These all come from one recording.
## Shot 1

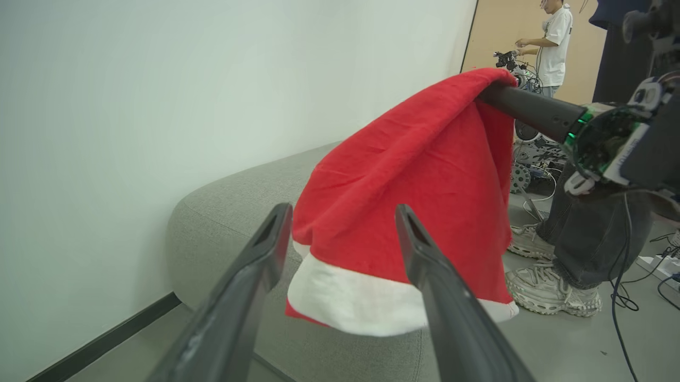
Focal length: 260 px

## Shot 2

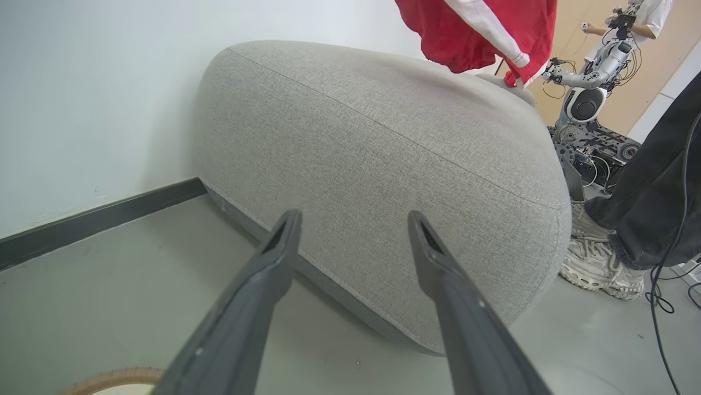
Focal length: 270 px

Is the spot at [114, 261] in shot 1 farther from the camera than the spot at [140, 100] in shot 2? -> yes
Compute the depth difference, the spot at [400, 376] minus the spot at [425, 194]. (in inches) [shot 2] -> 5 inches
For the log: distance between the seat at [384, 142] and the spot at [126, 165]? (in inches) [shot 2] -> 16 inches
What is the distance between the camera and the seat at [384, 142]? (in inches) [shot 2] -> 11 inches
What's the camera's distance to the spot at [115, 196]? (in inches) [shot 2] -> 17 inches
